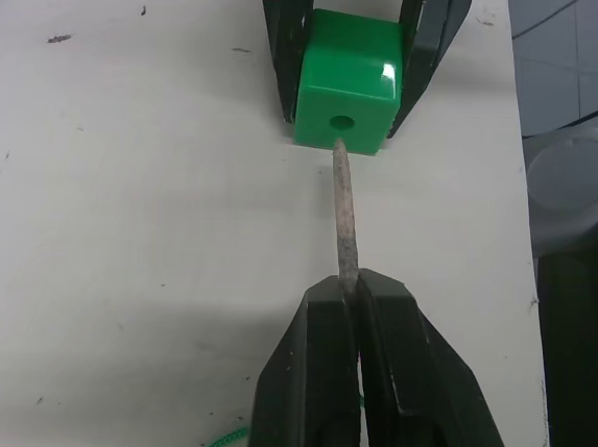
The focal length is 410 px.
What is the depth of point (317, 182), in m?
0.130
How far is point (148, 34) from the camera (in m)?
0.141
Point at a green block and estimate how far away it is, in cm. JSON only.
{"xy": [349, 99], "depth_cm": 11.3}
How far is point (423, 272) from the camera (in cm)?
12.4
